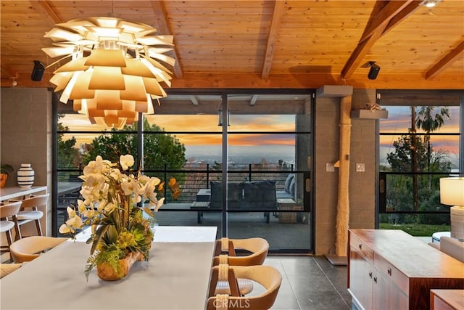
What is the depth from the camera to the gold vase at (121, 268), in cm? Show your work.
Edge pixels: (96, 274), (142, 259)
Real size across the line of sight ≈ 25.4 cm
Size in the image = √((142 - 96)² + (274 - 259)²) = 48 px
Focal length ≈ 360 px
Depth = focal length · real size / size in the image = 360 · 25.4 / 48 = 190.5 cm
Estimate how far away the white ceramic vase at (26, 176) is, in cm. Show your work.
Edge pixels: (25, 163), (25, 187)
Real size across the line of sight ≈ 34.3 cm
Size in the image = 187 - 163 = 24 px
Depth = focal length · real size / size in the image = 360 · 34.3 / 24 = 514.5 cm
